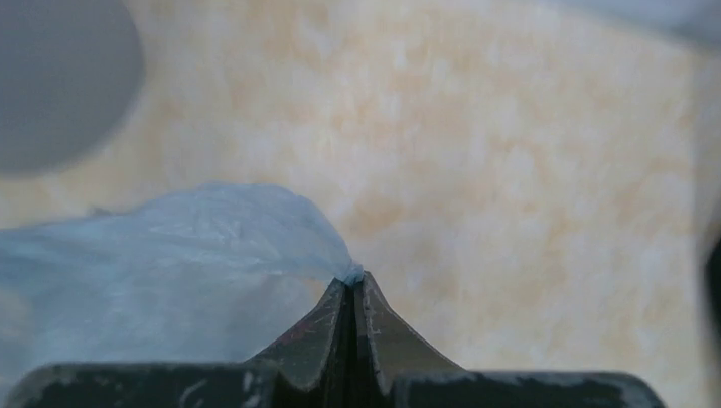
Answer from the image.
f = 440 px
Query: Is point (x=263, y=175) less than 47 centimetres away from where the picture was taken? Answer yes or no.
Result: Yes.
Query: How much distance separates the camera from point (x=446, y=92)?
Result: Roughly 39.5 centimetres from the viewpoint.
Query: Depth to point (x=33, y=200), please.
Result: It's about 34.6 centimetres away.
